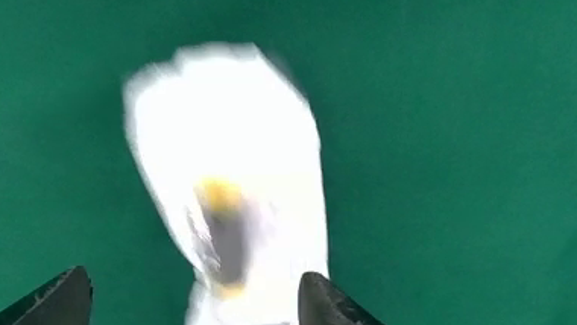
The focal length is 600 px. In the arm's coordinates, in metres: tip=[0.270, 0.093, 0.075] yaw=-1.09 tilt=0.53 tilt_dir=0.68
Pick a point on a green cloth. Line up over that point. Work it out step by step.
Green cloth: pixel (482, 12)
Spot straight below the gripper: (218, 211)
Offset right in the picture ≈ 0.075 m
Offset up in the picture ≈ 0.064 m
Picture right, in the arm's axes = (cos(yaw), sin(yaw)) = (cos(-1.09), sin(-1.09)) = (0.462, -0.887)
Picture up, in the arm's axes = (-sin(yaw), cos(yaw)) = (0.887, 0.462)
Move = offset right · picture right + offset up · picture up = 0.075 · (0.462, -0.887) + 0.064 · (0.887, 0.462) = (0.091, -0.037) m
Goal = tip + move = (0.270, 0.093) + (0.091, -0.037) = (0.361, 0.056) m
Distance to move = √(0.091² + (-0.037)²) = 0.098 m
Lined up before the move (within 0.02 m)? 0.098 ≥ 0.02, so no
